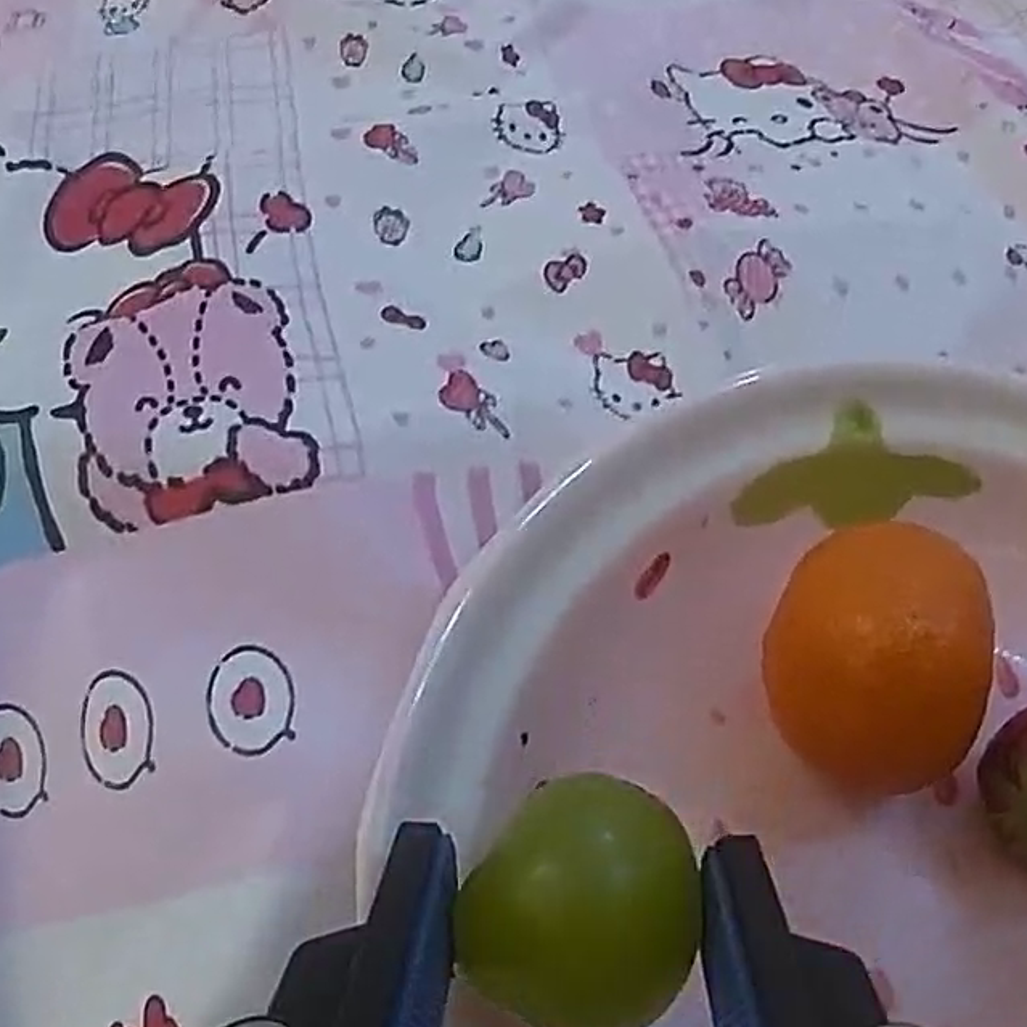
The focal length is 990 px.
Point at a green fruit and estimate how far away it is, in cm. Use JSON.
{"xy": [579, 916], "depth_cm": 10.4}
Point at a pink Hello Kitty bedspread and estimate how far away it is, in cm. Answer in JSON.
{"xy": [7, 351], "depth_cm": 16.8}
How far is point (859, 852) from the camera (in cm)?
16.2
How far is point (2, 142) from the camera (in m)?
0.20
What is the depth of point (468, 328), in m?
0.18
